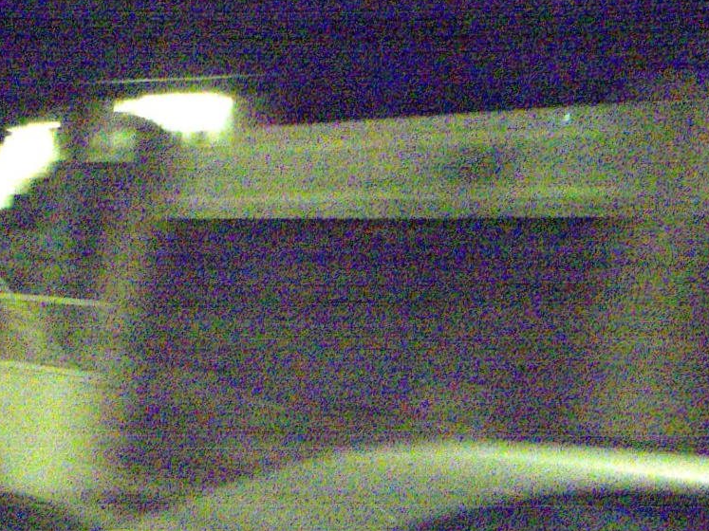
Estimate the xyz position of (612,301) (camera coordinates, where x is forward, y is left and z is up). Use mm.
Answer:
(5514, -1432, -212)

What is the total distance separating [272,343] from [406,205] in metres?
1.24

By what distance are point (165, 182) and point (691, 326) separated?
3791mm

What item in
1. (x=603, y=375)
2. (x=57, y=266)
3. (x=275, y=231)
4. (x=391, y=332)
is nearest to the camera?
(x=603, y=375)

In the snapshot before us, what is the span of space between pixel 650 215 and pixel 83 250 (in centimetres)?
619

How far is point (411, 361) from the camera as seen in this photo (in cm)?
589

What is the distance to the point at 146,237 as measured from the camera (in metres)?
7.00

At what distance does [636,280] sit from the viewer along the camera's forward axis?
17.9 ft

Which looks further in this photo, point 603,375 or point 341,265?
point 341,265

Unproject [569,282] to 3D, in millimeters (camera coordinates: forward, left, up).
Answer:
(5640, -1218, -107)

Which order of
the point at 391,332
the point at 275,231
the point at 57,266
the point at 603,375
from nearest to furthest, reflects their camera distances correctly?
1. the point at 603,375
2. the point at 391,332
3. the point at 275,231
4. the point at 57,266

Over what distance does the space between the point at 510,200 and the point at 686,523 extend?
14.7 ft

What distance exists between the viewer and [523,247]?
5.80 metres

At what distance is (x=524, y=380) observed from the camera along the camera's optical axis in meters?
5.60

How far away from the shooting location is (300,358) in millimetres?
6221

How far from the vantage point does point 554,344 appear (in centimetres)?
560

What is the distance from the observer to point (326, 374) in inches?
240

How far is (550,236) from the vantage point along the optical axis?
18.9 ft

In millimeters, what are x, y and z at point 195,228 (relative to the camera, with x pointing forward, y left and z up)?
(6907, 1177, 258)

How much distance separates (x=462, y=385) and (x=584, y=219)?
1.33 meters

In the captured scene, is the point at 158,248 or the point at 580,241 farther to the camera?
the point at 158,248

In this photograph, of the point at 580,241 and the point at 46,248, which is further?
the point at 46,248

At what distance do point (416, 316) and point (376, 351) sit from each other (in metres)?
0.33
